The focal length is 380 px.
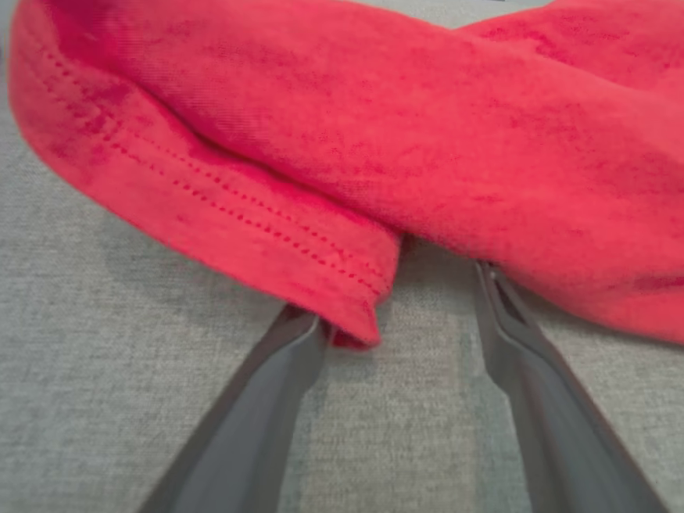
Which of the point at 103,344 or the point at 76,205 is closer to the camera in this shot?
the point at 103,344

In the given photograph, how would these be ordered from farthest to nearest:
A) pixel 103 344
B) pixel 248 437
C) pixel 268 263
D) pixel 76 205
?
pixel 76 205 > pixel 103 344 > pixel 268 263 > pixel 248 437

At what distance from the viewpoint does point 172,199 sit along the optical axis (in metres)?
0.091

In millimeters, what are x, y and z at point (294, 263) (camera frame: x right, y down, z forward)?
(-10, 2, 89)

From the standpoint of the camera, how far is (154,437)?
9.8 cm

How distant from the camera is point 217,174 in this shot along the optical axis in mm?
93

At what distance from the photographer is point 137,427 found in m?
0.100

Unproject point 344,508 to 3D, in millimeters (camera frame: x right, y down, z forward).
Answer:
(1, 58, 88)

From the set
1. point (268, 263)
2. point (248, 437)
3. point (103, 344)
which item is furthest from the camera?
point (103, 344)

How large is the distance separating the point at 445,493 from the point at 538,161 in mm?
90

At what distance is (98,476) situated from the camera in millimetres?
94

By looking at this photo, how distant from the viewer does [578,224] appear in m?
0.095

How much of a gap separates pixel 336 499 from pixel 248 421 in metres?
0.038

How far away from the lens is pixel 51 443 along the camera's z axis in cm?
9.9

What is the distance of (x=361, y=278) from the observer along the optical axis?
0.297 feet

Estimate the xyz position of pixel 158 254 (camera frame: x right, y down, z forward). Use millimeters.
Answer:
(-57, -1, 127)

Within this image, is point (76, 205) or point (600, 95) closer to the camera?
point (600, 95)

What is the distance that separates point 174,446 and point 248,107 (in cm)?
8.3

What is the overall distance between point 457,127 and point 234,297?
0.081m

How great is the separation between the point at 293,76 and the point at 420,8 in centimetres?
21.3

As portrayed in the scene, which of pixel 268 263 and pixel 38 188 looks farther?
pixel 38 188

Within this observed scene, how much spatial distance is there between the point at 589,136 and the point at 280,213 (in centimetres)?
8.9

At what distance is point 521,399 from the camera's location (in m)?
0.070
